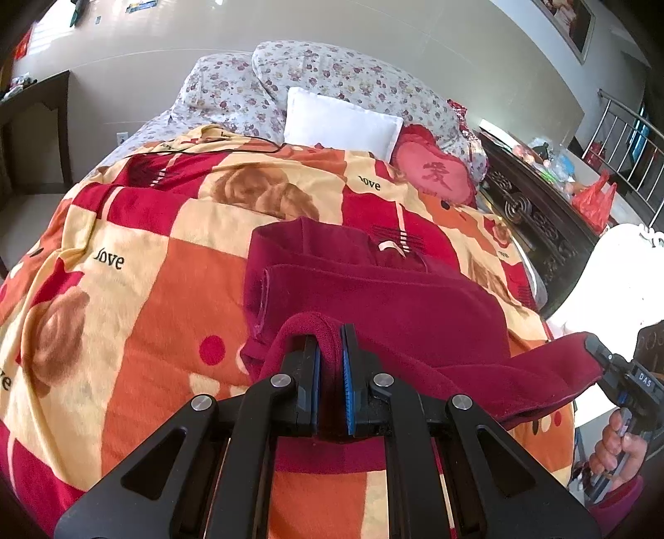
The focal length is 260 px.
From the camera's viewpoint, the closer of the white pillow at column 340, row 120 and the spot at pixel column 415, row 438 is the spot at pixel column 415, row 438.
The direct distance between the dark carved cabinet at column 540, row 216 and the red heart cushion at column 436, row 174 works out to 60 centimeters.
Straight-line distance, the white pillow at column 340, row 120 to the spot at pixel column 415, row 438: 85 centimeters.
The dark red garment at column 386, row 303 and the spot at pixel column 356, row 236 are 11 centimeters apart.
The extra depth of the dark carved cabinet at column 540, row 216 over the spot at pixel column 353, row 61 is 18 centimeters.
